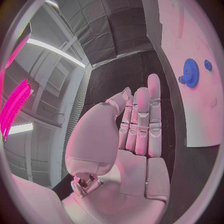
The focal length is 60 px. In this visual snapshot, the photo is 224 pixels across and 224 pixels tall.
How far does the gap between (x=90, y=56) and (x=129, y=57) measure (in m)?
0.754

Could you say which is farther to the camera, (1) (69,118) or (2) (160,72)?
(1) (69,118)

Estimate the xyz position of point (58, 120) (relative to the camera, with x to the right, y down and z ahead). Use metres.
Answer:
(-1.517, 0.168, 1.384)

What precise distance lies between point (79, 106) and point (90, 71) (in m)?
0.787

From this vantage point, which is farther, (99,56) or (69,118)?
(69,118)

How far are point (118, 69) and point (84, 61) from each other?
58.02 inches

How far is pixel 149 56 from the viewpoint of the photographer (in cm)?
83.6

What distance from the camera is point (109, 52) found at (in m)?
0.953

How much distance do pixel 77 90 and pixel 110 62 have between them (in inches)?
39.25

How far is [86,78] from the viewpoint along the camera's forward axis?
142.1cm

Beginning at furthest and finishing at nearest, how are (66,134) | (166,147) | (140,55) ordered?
1. (66,134)
2. (140,55)
3. (166,147)

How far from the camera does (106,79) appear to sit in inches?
42.75

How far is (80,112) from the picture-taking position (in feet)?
3.878

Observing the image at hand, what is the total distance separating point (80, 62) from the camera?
138.3 centimetres

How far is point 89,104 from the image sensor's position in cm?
110.7

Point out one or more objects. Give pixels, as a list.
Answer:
- small blue knob [207, 64]

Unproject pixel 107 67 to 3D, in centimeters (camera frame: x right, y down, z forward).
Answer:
(-11.2, -73.8, 117.3)

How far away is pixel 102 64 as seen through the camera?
1.286m
